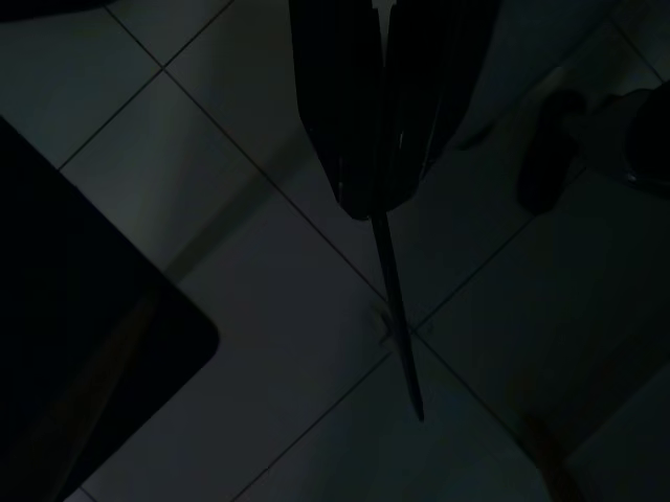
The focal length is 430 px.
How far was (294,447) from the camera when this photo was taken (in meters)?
0.753

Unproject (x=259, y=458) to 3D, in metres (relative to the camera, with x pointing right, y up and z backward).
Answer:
(-0.136, -0.382, -0.759)

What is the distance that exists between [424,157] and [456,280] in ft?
2.233

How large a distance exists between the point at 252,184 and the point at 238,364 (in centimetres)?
31.6

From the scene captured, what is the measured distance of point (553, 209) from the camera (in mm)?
719

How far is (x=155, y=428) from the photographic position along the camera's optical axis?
0.764m

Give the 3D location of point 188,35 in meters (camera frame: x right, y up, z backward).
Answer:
(-0.258, 0.373, -0.748)

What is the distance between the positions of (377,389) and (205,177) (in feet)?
1.564

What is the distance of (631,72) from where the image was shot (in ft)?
2.294

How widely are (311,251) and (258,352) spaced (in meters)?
0.203

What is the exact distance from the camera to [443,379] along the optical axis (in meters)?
0.748

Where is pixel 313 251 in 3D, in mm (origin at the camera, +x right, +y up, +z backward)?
(-37, -10, -726)

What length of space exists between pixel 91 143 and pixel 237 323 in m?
0.407

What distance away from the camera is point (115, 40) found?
2.467 feet

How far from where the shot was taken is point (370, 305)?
74.4 cm

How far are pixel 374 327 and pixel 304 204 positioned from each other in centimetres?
24.7

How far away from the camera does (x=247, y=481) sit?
2.476 ft

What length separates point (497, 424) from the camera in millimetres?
749
